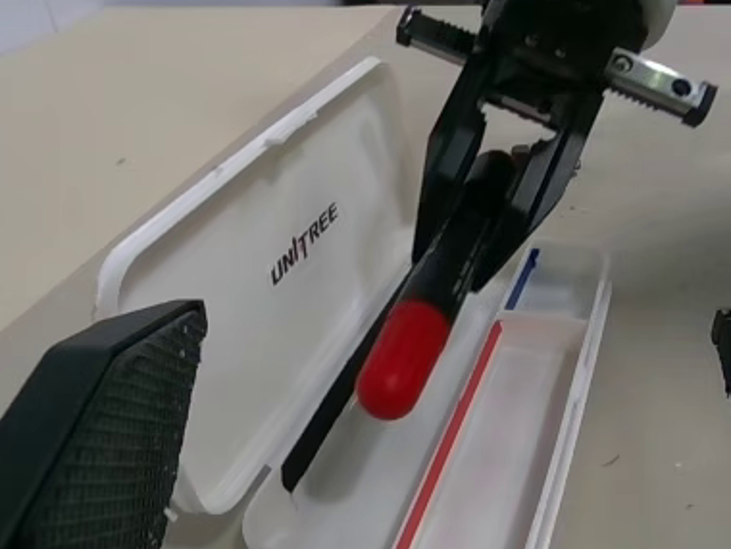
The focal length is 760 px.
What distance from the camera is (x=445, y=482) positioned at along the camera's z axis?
0.251 m

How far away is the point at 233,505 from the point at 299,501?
21mm

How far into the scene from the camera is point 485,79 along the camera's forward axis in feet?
0.832

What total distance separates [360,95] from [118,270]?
14.7cm

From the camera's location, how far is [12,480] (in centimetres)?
6.2

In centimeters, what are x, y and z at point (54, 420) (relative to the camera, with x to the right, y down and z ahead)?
(-2.7, 1.3, 6.8)

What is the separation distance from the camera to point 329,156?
29.4 cm

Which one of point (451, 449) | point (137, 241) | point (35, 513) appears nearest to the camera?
point (35, 513)

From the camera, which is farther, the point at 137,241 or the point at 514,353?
the point at 514,353

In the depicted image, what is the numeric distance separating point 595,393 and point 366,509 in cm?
9.5

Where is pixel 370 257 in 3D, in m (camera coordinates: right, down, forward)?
(0.002, -0.008, 0.350)

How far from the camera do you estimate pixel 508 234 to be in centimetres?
25.8

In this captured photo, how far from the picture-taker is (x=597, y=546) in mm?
222

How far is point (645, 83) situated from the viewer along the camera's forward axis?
0.238 metres

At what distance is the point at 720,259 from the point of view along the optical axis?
1.141ft

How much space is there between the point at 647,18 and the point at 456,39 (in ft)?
0.220

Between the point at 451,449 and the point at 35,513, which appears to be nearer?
the point at 35,513

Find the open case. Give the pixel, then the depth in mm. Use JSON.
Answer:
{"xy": [537, 453], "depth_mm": 256}
